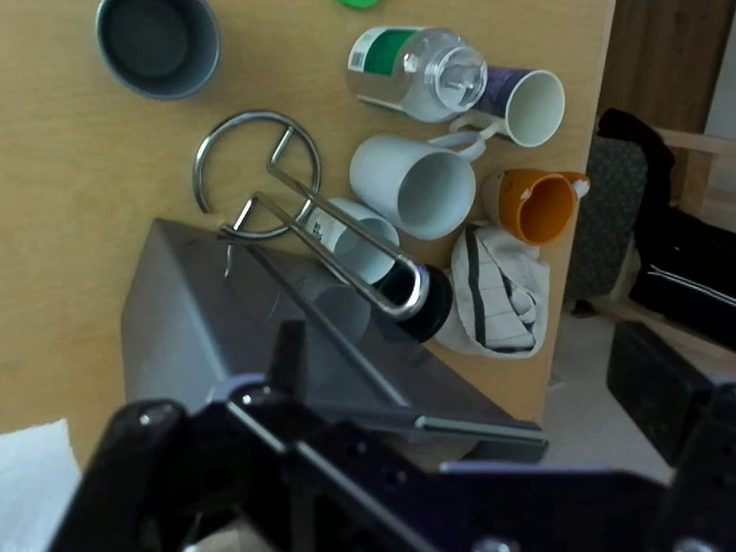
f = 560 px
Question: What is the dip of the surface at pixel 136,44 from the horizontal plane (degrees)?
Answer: 5°.

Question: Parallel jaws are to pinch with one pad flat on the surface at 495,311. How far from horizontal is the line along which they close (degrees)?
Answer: 75°.

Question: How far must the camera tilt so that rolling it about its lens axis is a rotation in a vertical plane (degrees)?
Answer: 54°.

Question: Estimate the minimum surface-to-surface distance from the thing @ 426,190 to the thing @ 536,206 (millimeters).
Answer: 63 millimetres.

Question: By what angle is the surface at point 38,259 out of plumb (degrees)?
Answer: 90°.

